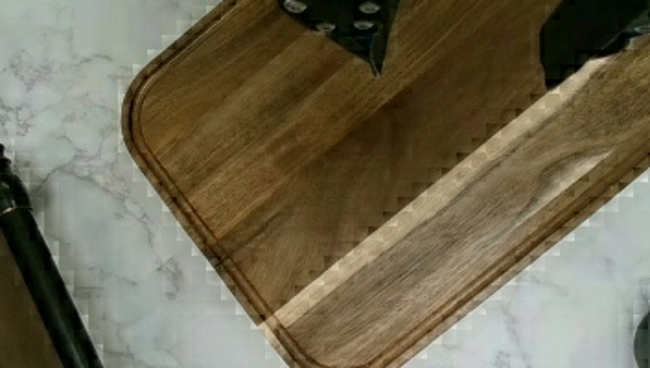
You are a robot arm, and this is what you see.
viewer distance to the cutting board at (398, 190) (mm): 431
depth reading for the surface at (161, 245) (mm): 471
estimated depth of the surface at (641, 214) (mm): 416
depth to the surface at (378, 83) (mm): 437
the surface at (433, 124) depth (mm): 430
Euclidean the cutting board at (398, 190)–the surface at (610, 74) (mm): 179
